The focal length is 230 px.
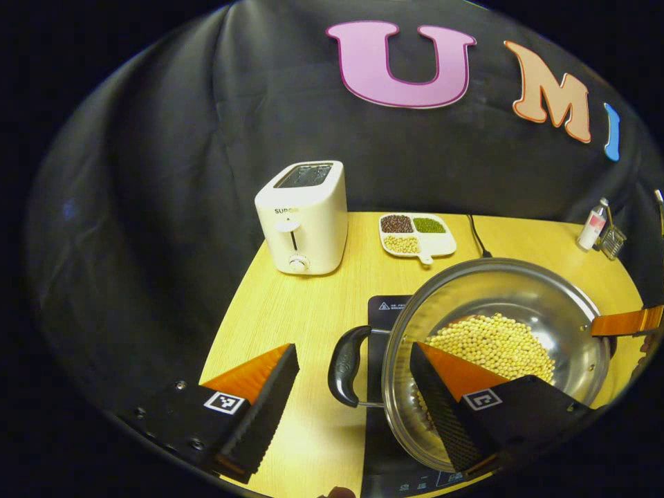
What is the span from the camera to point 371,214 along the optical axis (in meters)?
0.519

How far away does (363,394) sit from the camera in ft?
0.627

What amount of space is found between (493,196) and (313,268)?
0.475 m

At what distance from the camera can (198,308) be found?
1.694 feet

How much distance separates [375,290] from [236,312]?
0.741 ft

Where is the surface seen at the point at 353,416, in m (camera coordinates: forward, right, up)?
(0.177, 0.018, -0.211)

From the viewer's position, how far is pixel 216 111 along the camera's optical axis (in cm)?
36.7

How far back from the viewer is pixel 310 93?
0.348 m

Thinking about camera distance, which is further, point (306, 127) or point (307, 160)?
point (307, 160)

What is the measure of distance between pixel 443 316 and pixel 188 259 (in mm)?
557

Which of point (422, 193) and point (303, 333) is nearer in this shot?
point (303, 333)

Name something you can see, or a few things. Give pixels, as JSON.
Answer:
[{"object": "side handle", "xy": [347, 366]}, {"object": "steel pot", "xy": [496, 346]}]

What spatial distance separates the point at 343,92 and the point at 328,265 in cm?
39.0

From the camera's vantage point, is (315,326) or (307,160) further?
(307,160)

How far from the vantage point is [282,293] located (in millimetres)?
342

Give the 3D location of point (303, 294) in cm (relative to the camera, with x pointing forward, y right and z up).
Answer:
(33.9, -4.5, -8.0)

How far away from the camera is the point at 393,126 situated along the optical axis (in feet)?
1.232

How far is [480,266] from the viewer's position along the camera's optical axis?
188 millimetres
